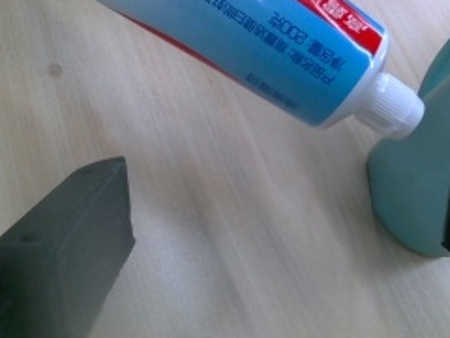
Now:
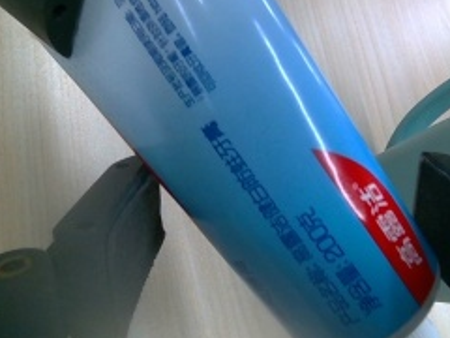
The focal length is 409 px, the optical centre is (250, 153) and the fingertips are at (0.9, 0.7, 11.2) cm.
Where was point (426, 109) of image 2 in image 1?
[445, 61]
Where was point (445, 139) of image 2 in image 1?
out of view
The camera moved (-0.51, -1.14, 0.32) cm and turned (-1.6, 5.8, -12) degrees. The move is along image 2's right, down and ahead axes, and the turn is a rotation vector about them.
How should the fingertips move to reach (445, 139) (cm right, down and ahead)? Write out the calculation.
In image 1: out of view, so can't triangulate
Depth ≈ 16.5 cm
Right of the camera = (x - centre x) · depth / focal length = (445 - 250) · 16.5 / 409 = 7.9 cm
Down from the camera = (y - centre y) · depth / focal length = (139 - 153) · 16.5 / 409 = -0.6 cm
From the fingertips = (right, down, depth) - fingertips = (7.9, -0.6, 16.5) - (0.9, 0.7, 11.2) = (7.0, -1.3, 5.3) cm
Between the fingers? no
